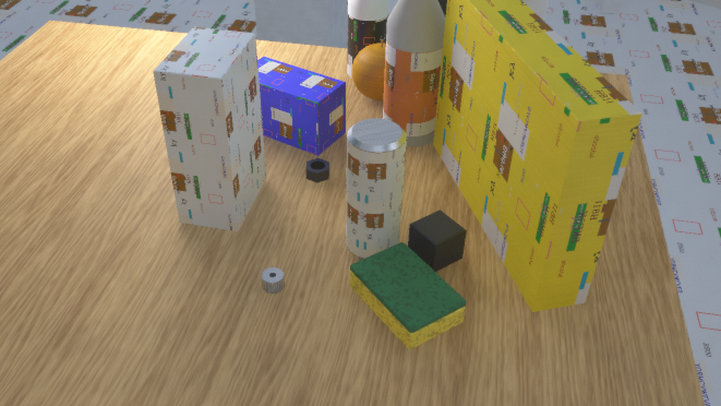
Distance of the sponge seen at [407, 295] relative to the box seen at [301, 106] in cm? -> Looks like 28.6 centimetres.
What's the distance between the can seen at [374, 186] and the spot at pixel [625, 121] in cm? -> Roughly 21.6 centimetres in a straight line.
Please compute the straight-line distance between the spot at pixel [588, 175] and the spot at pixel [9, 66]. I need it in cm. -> Close to 81.8 centimetres.
